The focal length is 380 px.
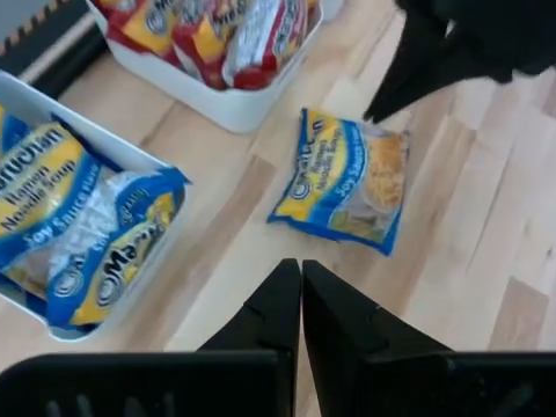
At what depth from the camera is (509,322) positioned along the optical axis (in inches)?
15.45

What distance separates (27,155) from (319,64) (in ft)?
1.107

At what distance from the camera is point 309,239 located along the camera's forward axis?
0.383 m

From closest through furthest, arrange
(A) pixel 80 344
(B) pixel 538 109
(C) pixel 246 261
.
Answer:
(A) pixel 80 344 → (C) pixel 246 261 → (B) pixel 538 109

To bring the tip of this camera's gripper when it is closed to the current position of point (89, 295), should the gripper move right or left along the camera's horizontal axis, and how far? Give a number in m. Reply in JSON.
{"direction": "left", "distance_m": 0.117}

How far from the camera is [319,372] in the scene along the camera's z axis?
85 mm

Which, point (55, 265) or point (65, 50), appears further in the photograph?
point (65, 50)

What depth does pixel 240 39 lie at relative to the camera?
12.74 inches

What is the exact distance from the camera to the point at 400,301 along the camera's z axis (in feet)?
1.241

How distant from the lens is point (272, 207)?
0.387 m

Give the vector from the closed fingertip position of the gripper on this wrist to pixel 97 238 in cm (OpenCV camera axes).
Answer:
(-11.4, -0.3, 11.0)

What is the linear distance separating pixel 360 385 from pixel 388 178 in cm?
33.6

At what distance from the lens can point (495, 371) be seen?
1.39 inches

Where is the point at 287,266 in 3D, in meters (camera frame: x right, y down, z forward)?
(0.002, 0.015, 0.099)

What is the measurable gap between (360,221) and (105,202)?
0.223m

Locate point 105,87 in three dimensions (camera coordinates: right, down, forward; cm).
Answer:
(-18.5, -13.0, 39.5)

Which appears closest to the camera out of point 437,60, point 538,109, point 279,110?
point 437,60

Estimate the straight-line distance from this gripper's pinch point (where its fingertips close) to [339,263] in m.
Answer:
0.278

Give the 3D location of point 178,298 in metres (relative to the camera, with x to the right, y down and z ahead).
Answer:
(-0.090, 0.082, 0.337)

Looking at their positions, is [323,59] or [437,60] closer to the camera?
[437,60]

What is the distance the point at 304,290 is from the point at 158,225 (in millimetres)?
177

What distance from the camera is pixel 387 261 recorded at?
391mm

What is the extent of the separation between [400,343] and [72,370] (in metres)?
0.047

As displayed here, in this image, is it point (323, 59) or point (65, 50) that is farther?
point (323, 59)

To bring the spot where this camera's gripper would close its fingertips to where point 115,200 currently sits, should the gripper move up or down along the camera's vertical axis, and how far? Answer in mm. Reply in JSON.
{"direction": "up", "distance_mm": 25}

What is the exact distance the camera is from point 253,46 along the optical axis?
30.5 centimetres

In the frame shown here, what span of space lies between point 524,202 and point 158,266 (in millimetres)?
422
